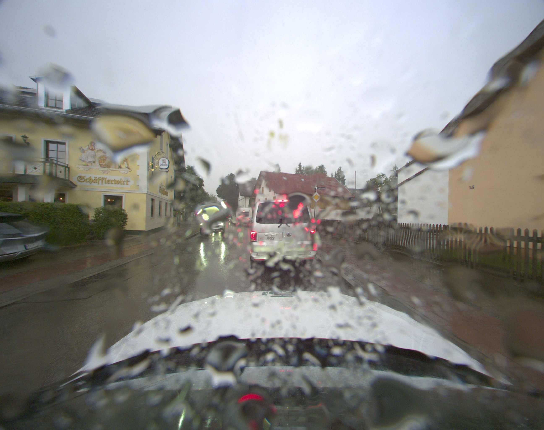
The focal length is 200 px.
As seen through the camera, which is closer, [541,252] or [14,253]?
[541,252]

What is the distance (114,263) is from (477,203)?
12589 millimetres

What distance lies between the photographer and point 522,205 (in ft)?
19.8

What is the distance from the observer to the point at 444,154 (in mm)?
8395

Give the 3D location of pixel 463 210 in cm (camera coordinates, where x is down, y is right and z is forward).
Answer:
(-11, 690, 747)

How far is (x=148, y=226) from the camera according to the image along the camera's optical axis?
13652mm

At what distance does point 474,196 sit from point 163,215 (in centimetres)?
2071

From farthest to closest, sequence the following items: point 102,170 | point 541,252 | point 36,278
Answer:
point 102,170 → point 36,278 → point 541,252

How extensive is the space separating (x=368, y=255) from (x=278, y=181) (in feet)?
96.2

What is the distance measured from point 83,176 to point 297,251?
14127mm

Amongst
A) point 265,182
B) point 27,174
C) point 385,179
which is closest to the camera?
point 27,174

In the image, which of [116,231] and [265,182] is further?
[265,182]

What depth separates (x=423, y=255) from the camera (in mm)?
5842

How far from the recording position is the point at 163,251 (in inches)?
356

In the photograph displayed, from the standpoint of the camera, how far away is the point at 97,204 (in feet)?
40.5

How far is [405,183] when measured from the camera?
20033 millimetres

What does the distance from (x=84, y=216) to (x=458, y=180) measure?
1647 cm

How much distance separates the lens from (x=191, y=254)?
786cm

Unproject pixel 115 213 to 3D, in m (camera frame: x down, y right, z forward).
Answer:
(-0.01, -8.95, 11.33)

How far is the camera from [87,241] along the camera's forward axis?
405 inches

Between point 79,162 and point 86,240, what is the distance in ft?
16.7

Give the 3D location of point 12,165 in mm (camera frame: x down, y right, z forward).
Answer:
(-2367, -13099, 10130)

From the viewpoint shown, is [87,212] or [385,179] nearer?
[87,212]
